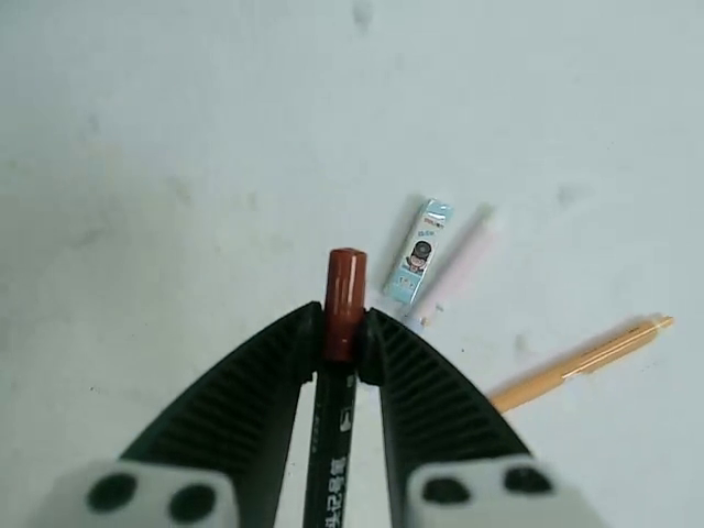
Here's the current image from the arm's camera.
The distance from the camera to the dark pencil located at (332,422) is 13 centimeters.
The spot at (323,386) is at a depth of 13 centimeters.
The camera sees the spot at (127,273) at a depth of 28 centimeters.
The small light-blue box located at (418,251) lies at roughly 29 centimeters from the camera.
